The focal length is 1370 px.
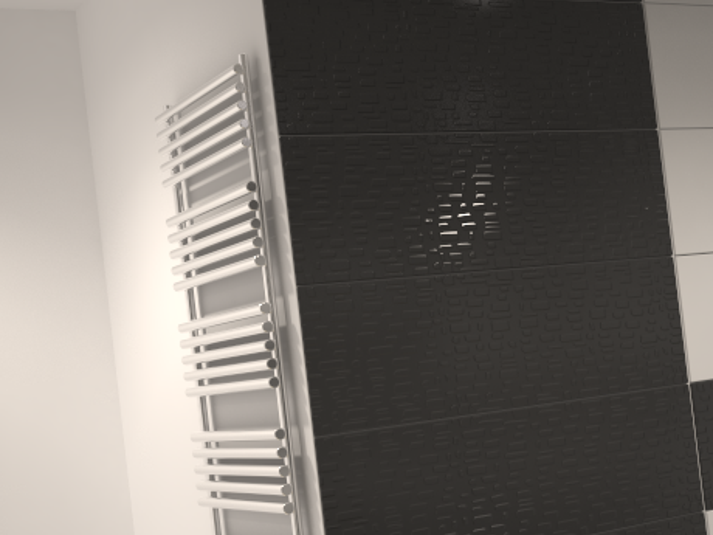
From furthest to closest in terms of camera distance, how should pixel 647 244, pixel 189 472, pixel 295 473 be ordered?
pixel 189 472, pixel 647 244, pixel 295 473

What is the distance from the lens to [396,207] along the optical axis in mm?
2662

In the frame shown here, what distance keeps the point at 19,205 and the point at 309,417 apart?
1.33m

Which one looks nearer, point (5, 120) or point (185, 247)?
point (185, 247)

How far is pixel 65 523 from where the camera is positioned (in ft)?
11.5

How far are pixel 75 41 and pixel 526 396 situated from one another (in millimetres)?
1643

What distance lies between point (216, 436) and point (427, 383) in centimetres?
48

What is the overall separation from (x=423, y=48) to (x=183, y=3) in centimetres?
56

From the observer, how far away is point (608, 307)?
2854mm

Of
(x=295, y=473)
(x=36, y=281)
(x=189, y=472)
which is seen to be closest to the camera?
(x=295, y=473)

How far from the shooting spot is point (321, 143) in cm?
261

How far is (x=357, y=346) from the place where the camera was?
8.50ft

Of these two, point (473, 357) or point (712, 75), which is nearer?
point (473, 357)

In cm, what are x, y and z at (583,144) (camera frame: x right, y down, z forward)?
(48, -26, 288)

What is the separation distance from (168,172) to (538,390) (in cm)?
98

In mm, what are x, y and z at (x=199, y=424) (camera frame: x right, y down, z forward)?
(-345, 347, 3080)

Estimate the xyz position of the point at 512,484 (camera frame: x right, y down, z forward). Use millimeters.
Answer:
(309, 432, 2702)

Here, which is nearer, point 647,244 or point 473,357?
point 473,357

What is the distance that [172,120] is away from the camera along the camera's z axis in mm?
3027

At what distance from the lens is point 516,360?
274cm

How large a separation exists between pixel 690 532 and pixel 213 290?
3.75 feet

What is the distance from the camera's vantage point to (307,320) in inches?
101

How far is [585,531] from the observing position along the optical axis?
276 centimetres
